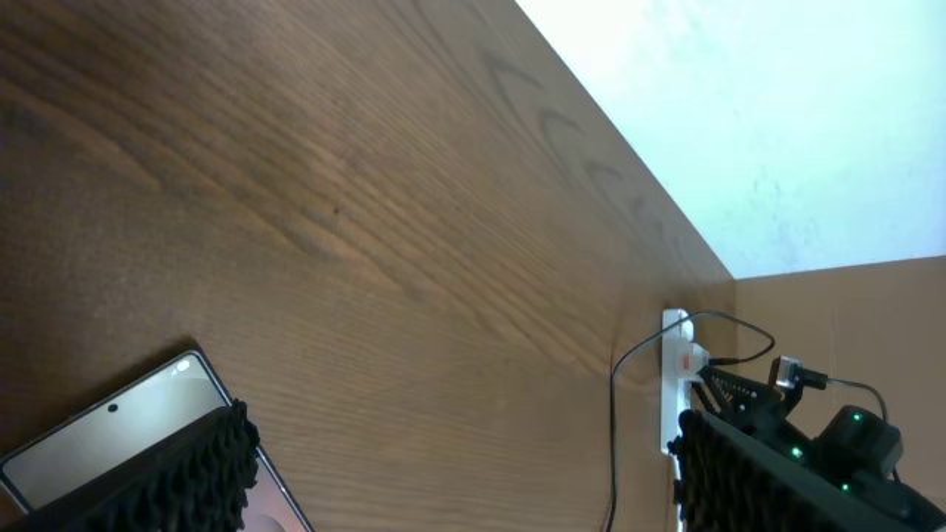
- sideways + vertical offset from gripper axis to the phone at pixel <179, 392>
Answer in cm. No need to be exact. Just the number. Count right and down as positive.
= (-14, 8)
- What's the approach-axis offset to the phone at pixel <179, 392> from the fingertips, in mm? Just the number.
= 104
